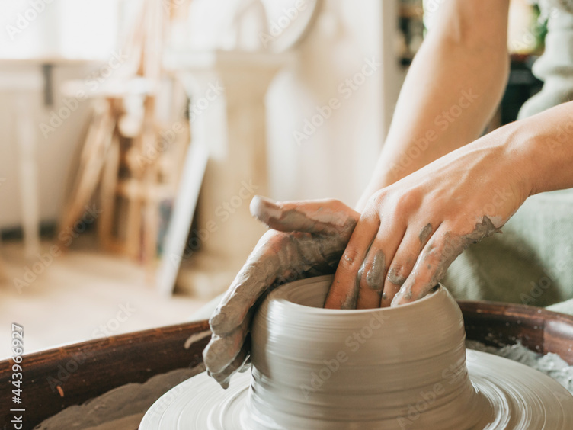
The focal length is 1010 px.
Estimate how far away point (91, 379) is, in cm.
77.8
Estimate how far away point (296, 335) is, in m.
0.665
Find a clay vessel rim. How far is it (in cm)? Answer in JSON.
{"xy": [289, 303], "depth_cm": 68.0}
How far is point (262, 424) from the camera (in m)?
0.684
